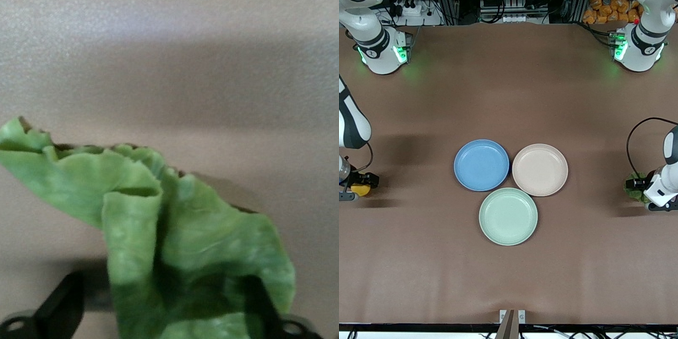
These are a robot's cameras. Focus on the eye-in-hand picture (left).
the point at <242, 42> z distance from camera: 116 millimeters
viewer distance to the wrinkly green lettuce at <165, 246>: 128 millimeters
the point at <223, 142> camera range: 128 millimeters
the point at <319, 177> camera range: 132 millimeters
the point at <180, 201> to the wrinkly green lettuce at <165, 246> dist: 19 millimeters
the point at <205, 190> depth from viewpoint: 124 millimeters
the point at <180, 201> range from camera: 125 millimeters
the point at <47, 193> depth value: 130 millimeters
